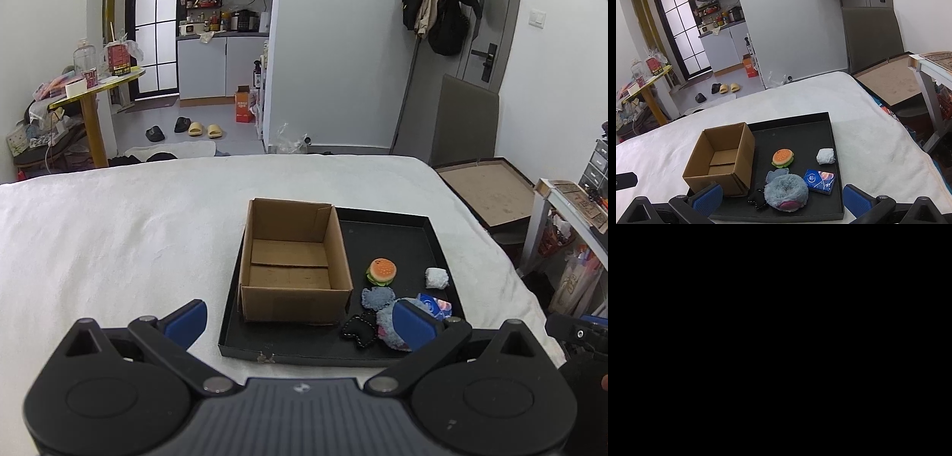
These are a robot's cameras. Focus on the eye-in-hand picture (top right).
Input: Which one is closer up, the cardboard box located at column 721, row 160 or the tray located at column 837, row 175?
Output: It looks like the tray is nearer.
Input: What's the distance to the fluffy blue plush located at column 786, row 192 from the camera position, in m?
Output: That's 0.399 m.
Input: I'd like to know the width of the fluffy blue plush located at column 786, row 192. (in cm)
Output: roughly 9.7 cm
